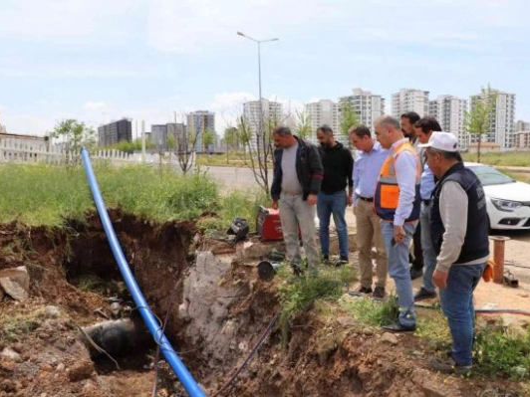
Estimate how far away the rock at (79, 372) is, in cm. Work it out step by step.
Edge pixels: (67, 370), (94, 370)
True span ≈ 27.7 cm
Span in pixels = 94 - 67 = 27 px
Focal length ≈ 520 px
Distance = focal length × true span / span in pixels = 520 × 27.7 / 27 = 533.5 cm
